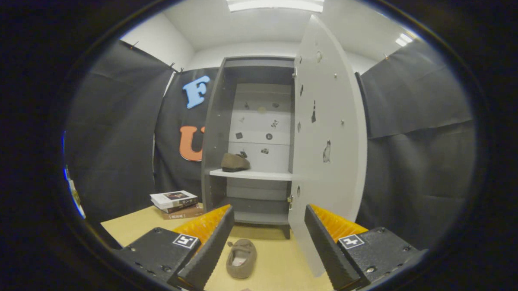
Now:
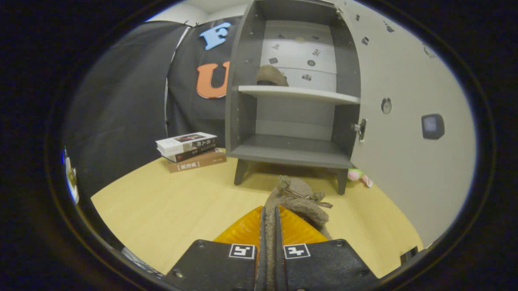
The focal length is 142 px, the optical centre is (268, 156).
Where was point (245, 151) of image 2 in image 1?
hidden
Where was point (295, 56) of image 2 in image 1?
[257, 130]
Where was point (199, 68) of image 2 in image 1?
[182, 129]
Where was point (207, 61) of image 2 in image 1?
[188, 123]
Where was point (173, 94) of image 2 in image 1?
[159, 149]
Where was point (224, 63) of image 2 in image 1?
[201, 128]
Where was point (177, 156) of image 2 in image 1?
[168, 209]
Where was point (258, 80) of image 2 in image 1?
[223, 167]
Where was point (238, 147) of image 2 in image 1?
[212, 209]
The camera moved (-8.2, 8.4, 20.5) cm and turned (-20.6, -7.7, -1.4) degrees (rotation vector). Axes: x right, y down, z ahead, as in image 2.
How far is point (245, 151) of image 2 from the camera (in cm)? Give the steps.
Same point in image 1: hidden, so can't triangulate
Depth ≈ 40.2 cm
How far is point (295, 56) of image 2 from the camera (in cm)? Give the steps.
Same point in image 1: (257, 130)
Lens distortion: too large to triangulate
Depth ≈ 47.1 cm
